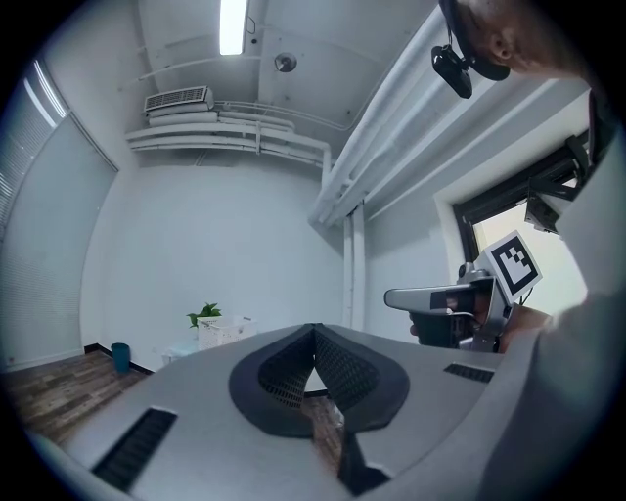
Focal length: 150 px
Q1. Where along the depth axis is the spot at (233, 283), counting from the camera? Use a full sentence.
A1. The spot at (233, 283) has a depth from the camera of 1.35 m.

Q2. From the camera's point of view, which is nearer: the spot at (191, 149) or the spot at (201, 143)? Use a full sentence.
A2. Between the spot at (191, 149) and the spot at (201, 143), the one that comes first in depth is the spot at (201, 143).

Q3. I'm trying to tell which is farther from the camera, the spot at (381, 198) or the spot at (321, 315). Use a full sentence.
A3. Given the spot at (381, 198) and the spot at (321, 315), the farther one from the lens is the spot at (321, 315).

Q4. does the spot at (330, 151) sit closer to the lens than the spot at (258, 194) does
(Y/N)
A4. Y

